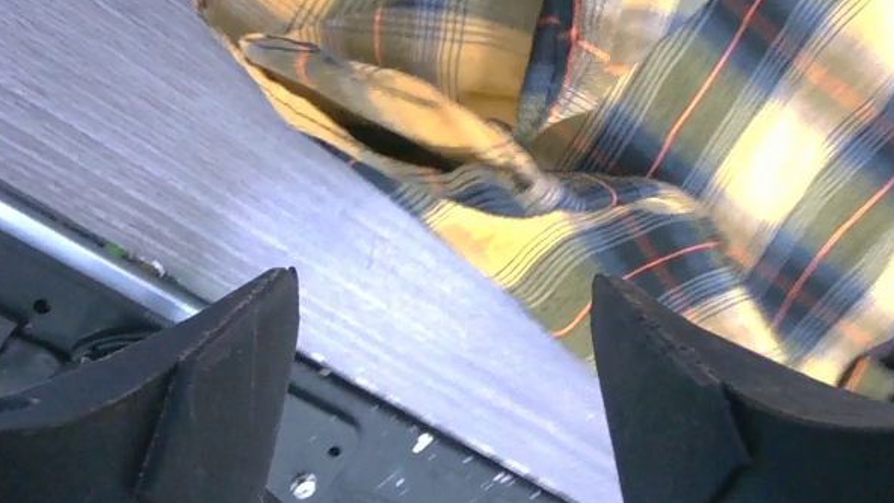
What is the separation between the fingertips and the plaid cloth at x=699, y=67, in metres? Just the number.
0.230
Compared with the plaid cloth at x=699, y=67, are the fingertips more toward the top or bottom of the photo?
bottom
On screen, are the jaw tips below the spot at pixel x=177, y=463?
no
